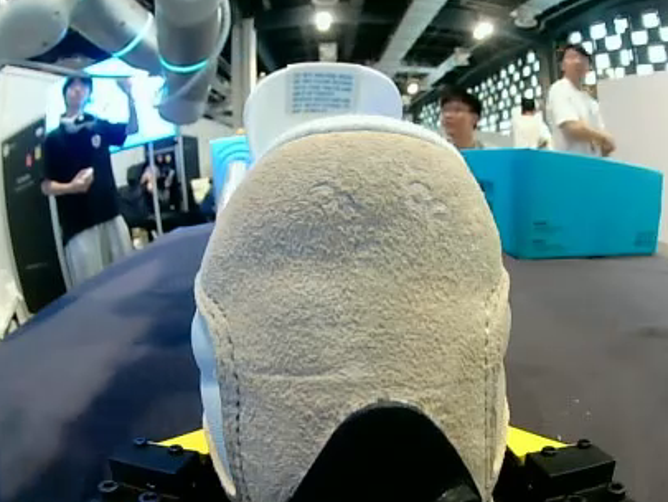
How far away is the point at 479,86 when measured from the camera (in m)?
6.54

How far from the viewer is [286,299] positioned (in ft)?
0.21

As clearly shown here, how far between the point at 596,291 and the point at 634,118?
18.851 feet

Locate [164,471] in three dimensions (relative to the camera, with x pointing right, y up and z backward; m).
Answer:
(-0.041, -0.048, -0.061)

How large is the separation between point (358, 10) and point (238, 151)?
3965mm

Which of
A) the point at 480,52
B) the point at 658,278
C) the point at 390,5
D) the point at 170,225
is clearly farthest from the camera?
the point at 480,52

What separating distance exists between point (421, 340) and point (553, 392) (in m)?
0.14

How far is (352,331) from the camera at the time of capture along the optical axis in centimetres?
6.3

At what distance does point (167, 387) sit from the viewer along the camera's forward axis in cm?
18.5

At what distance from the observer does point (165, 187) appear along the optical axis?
149.18 inches

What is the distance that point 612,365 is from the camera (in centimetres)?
15.8

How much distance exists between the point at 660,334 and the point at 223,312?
0.30 metres

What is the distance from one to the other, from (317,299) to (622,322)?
0.28m

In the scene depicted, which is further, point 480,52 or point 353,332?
point 480,52

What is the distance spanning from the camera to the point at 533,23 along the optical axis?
4411 millimetres

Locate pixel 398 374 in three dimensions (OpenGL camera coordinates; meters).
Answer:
(0.012, -0.023, -0.061)

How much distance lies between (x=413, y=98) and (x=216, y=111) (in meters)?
3.97

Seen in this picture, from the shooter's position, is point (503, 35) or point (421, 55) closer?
point (503, 35)

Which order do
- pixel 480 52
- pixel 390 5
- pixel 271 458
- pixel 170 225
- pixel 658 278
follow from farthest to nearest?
pixel 480 52 > pixel 390 5 > pixel 170 225 > pixel 658 278 > pixel 271 458

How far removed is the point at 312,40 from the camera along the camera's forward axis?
596.9cm

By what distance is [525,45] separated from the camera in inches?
201.57

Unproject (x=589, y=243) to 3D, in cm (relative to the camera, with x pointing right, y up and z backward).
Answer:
(34.1, 2.2, -37.7)

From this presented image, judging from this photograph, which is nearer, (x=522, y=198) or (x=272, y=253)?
(x=272, y=253)
